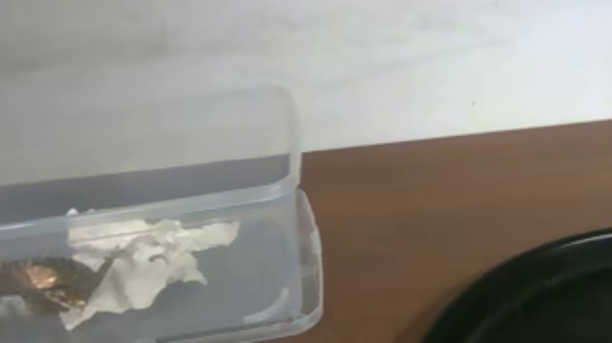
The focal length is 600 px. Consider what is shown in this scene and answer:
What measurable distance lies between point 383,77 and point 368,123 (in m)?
0.049

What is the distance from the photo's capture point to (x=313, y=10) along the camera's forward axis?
1.854 ft

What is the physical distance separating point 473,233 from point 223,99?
0.241m

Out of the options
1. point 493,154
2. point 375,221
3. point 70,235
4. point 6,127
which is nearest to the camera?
point 70,235

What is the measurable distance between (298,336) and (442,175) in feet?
0.786

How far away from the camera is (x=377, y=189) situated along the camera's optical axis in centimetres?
53.1

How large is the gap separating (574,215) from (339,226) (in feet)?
0.610

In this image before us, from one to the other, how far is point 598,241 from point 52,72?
0.499m

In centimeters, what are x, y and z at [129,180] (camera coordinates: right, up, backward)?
(-16.1, -1.0, -56.5)

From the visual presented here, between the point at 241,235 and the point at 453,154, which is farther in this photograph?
the point at 453,154

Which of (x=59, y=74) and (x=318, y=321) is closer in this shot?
(x=318, y=321)

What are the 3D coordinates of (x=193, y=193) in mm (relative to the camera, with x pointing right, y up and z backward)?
(-97, -20, -534)

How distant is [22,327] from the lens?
362mm

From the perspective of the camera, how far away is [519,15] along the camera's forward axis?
56.4 cm

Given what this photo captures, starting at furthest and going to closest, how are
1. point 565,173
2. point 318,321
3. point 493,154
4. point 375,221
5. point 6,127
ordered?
point 6,127 > point 493,154 > point 565,173 > point 375,221 > point 318,321

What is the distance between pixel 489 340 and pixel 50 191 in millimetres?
424

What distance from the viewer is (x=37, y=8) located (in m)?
0.565

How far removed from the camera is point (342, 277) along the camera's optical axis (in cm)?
41.6

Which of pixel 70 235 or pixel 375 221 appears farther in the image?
pixel 375 221

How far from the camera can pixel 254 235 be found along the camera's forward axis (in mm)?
338

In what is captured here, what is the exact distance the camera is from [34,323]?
1.186 ft

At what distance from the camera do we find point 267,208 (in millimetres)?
327

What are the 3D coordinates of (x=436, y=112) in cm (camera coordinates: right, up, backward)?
(13.4, 5.9, -60.6)
